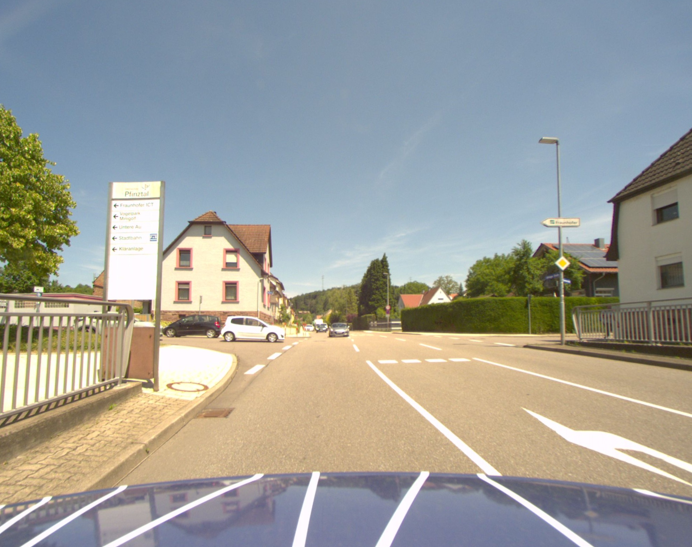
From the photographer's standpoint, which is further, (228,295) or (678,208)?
(228,295)

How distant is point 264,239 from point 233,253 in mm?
4104

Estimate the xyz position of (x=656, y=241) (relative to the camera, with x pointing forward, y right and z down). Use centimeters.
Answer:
(1575, 1344, -127)

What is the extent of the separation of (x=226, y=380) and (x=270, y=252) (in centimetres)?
2765

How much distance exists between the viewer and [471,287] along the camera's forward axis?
75278 mm

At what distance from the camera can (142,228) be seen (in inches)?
214

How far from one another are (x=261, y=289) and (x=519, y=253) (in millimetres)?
22931

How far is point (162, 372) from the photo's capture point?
735 cm

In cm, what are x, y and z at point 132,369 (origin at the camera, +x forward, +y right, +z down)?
(495, -363, 161)

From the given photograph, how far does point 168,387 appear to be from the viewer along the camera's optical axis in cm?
589

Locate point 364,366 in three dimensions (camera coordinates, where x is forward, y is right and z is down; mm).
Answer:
(10248, 541, 3024)

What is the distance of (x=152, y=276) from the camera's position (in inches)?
209

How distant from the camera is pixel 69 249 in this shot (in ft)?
36.5

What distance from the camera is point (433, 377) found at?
8333 mm

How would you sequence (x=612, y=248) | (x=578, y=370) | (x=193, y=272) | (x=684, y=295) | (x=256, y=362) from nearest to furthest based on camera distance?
(x=578, y=370)
(x=256, y=362)
(x=684, y=295)
(x=612, y=248)
(x=193, y=272)

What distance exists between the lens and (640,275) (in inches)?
639

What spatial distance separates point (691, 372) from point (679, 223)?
986cm

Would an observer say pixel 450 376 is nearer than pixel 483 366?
Yes

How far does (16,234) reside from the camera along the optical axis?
827 centimetres

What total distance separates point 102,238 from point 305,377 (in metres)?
5.39

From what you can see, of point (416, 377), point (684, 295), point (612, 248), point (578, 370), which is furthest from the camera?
point (612, 248)

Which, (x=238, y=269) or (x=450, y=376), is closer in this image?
(x=450, y=376)

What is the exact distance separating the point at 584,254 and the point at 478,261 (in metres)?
47.1
